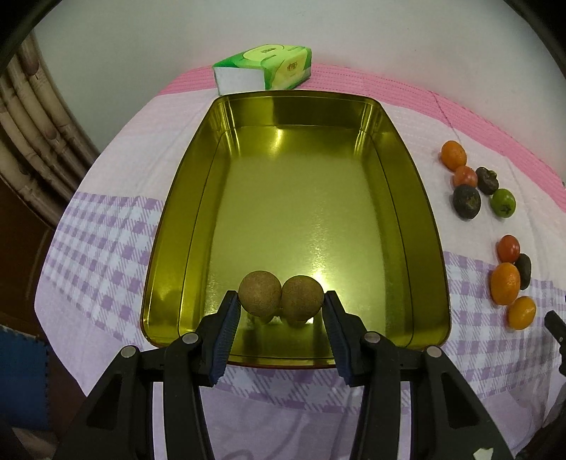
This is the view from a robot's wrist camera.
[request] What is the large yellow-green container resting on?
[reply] A table with a patterned cloth
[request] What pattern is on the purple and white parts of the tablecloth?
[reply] Checkered
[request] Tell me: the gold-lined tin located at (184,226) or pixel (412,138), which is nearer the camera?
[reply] The gold-lined tin located at (184,226) is closer to the camera.
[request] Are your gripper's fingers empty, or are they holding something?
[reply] They are holding two round brown objects.
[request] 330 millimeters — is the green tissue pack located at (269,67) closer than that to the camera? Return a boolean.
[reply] True
